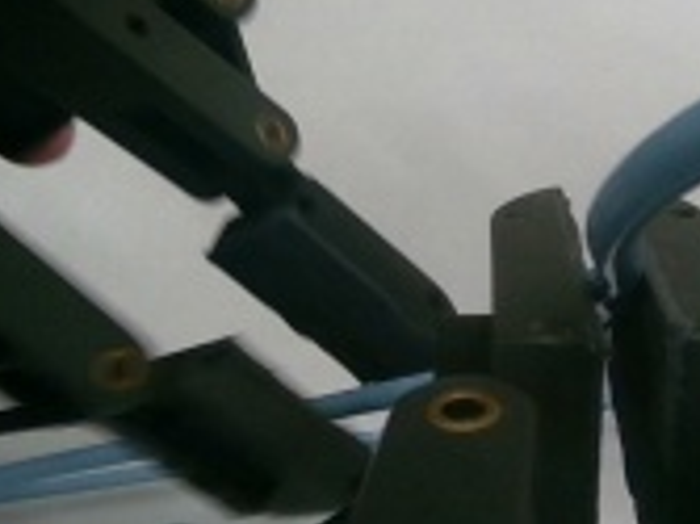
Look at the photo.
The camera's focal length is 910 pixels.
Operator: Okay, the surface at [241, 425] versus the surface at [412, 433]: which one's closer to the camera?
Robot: The surface at [412, 433]
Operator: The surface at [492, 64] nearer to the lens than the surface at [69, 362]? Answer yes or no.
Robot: No
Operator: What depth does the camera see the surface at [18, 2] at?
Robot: Approx. 13.1 centimetres
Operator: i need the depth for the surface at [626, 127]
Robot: Approx. 28.6 centimetres
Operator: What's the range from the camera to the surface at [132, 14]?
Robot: Approx. 13.5 centimetres
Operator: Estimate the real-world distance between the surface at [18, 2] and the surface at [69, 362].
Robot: Approx. 5.0 centimetres
